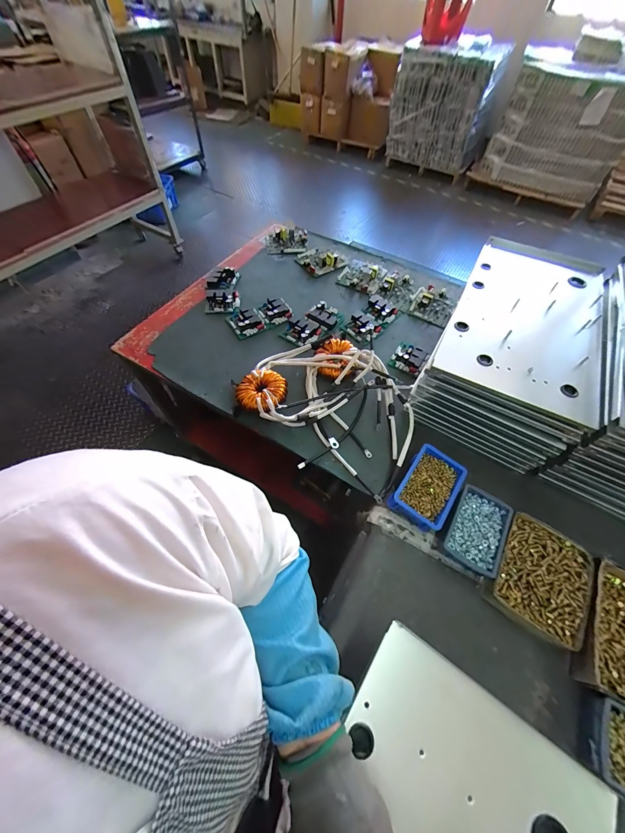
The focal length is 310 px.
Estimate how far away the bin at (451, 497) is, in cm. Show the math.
Edges: (452, 459), (412, 523)
Actual span ~ 15.2 cm
Span in the image = sqrt((452 - 412)**2 + (523 - 459)**2) = 75 px
Distance from the camera = focal length * actual span / span in the image = 310 * 15.2 / 75 = 62.8 cm
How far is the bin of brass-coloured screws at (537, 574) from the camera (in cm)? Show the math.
Edges: (516, 513), (577, 651)
Actual span ~ 27.5 cm
Span in the image = sqrt((577 - 516)**2 + (651 - 513)**2) = 151 px
Distance from the camera = focal length * actual span / span in the image = 310 * 27.5 / 151 = 56.5 cm
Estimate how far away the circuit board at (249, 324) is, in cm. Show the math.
Edges: (232, 330), (262, 314)
Actual span ~ 9.6 cm
Span in the image = sqrt((262 - 232)**2 + (330 - 314)**2) = 34 px
Distance from the camera = focal length * actual span / span in the image = 310 * 9.6 / 34 = 87.5 cm
